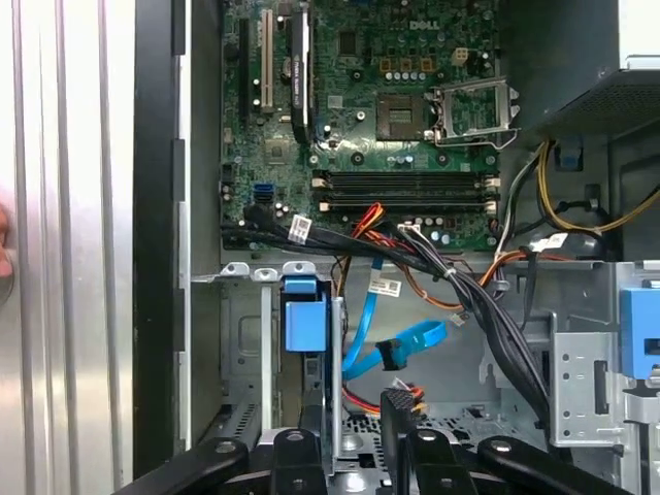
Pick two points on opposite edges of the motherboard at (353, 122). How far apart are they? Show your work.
Real size ≈ 24.3 cm
Edges: (223, 119), (507, 126)
Size in pixels = √((507 - 223)² + (126 - 119)²) = 284 px
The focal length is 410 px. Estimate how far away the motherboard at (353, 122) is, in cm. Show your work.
Depth = focal length × real size / size in pixels = 410 × 24.3 / 284 = 35.1 cm
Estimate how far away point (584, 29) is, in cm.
25.4
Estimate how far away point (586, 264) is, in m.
0.231
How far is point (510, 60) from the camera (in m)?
0.350
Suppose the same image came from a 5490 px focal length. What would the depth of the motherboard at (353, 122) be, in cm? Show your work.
Depth = focal length × real size / size in pixels = 5490 × 24.3 / 284 = 469.7 cm
